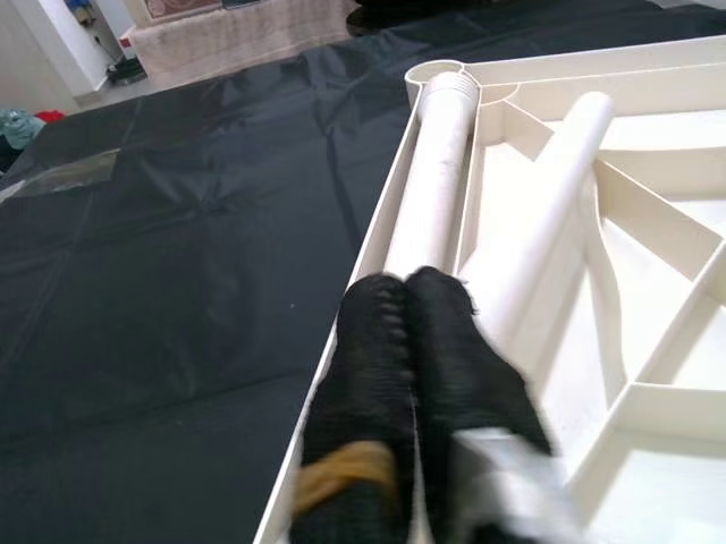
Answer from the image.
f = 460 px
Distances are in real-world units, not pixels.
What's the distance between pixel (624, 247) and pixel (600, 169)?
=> Pixel (624, 247) and pixel (600, 169) are 47 millimetres apart.
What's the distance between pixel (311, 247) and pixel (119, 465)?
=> Pixel (311, 247) and pixel (119, 465) are 166 millimetres apart.
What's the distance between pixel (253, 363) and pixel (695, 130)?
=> Pixel (253, 363) and pixel (695, 130) are 319 millimetres apart.
